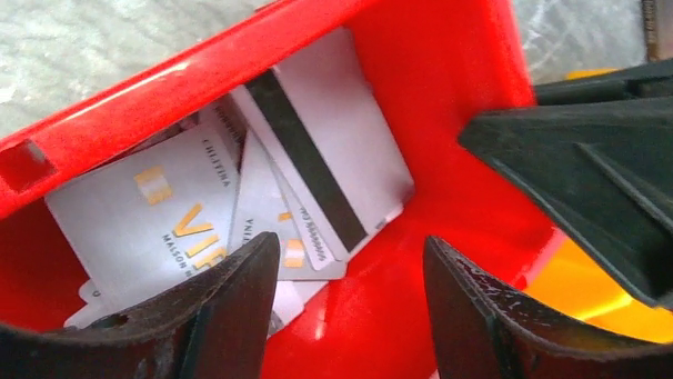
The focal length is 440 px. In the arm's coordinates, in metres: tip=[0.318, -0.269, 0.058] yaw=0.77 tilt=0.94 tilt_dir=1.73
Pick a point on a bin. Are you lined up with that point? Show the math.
Bin: pixel (423, 7)
Going straight down, the gripper lands at: (310, 232)
Error right in the image ≈ 0.017 m
Error up in the image ≈ 0.079 m
Image right, in the arm's axes = (cos(yaw), sin(yaw)) = (cos(0.77), sin(0.77)) = (0.718, 0.696)
Image up, in the arm's axes = (-sin(yaw), cos(yaw)) = (-0.696, 0.718)
Move = error right × image right + error up × image up = 0.017 × (0.718, 0.696) + 0.079 × (-0.696, 0.718) = (-0.043, 0.069) m
Target = tip + move = (0.318, -0.269) + (-0.043, 0.069) = (0.275, -0.200) m
Distance to move = √((-0.043)² + 0.069²) = 0.081 m
Lined up (within 0.02 m)? 0.081 ≥ 0.02, so no
